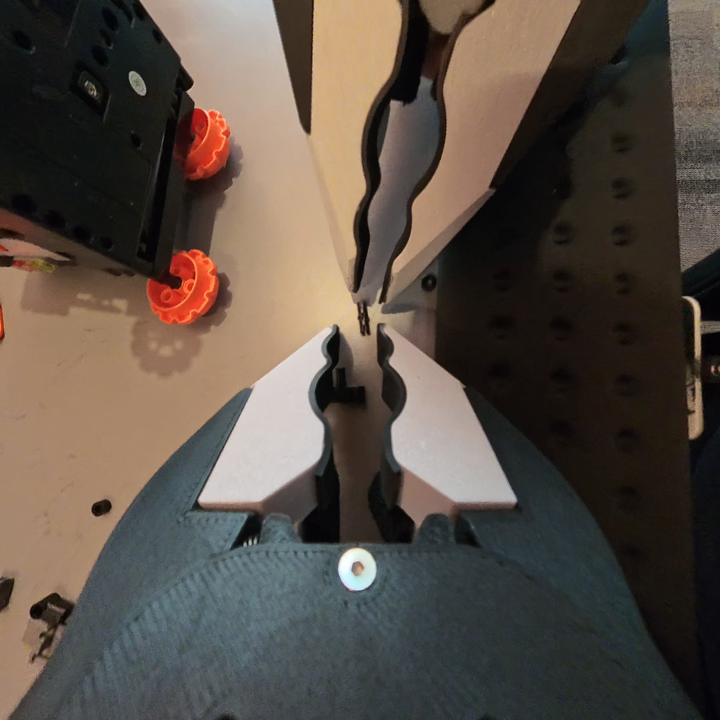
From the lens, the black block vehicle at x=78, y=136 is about 10.5 cm away.
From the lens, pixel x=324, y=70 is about 8.9 cm away.
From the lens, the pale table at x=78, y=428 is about 16.4 cm away.
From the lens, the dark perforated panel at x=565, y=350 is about 12.5 cm away.
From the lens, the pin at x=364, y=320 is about 15.4 cm away.
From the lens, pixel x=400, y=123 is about 16.6 cm away.
